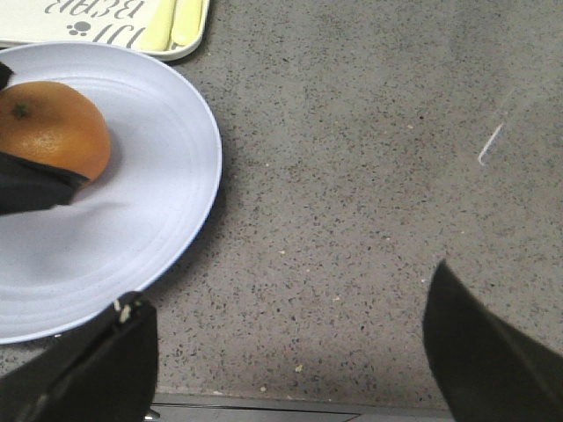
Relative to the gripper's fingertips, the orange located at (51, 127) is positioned 13.6 centimeters to the left, 2.2 centimeters up and 15.3 centimeters forward.
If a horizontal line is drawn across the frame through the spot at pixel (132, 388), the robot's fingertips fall above it.
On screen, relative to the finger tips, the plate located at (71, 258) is higher.
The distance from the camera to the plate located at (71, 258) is 27.3 centimeters.
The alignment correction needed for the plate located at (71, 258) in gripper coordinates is 13.3 centimeters to the left and 5.9 centimeters down.
